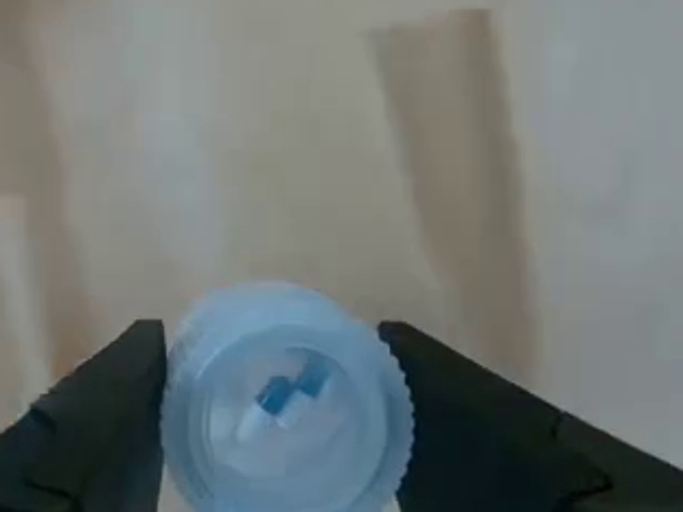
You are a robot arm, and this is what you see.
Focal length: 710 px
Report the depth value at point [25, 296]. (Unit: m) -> about 0.160 m
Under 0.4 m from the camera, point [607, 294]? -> yes
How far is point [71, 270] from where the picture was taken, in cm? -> about 16.2 cm
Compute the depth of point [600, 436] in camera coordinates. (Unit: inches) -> about 3.0 in
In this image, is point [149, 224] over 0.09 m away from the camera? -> yes
